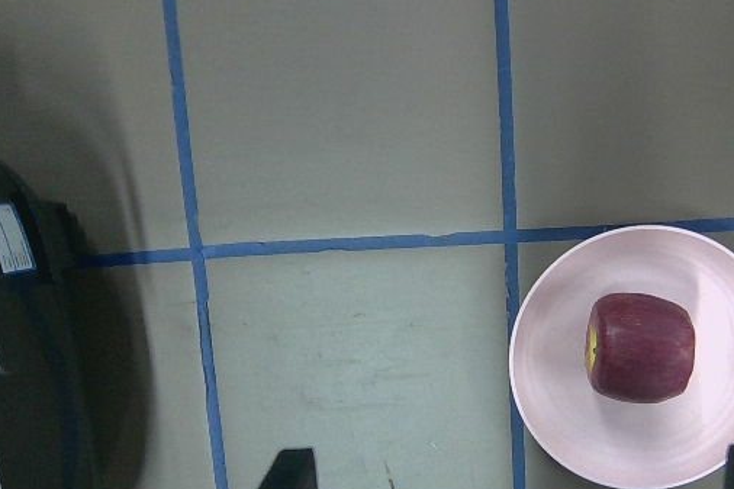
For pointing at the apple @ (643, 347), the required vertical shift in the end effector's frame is down.
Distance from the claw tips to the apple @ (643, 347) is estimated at 29.4 centimetres.
